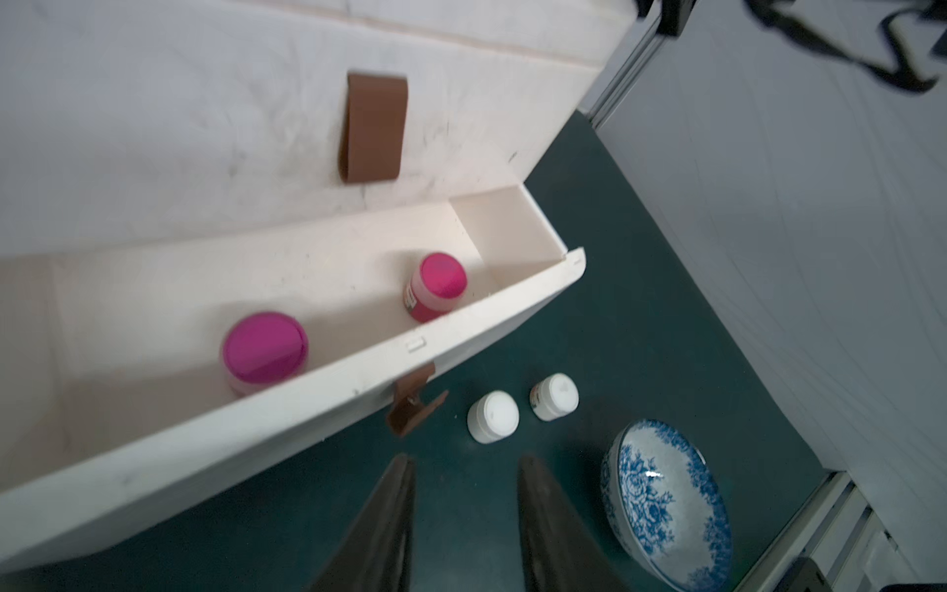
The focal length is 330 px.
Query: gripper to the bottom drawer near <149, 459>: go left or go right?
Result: Left
